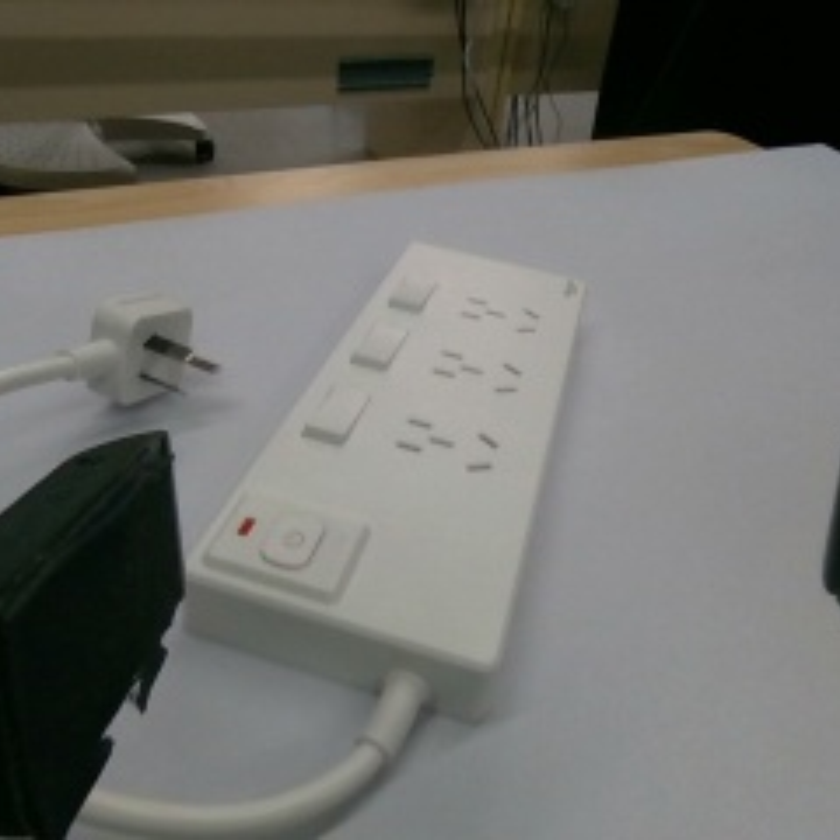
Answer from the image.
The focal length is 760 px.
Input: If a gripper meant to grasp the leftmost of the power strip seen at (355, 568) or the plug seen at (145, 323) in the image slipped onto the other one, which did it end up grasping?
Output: The power strip
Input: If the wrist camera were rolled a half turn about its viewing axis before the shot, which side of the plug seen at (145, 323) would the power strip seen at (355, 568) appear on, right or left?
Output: Left
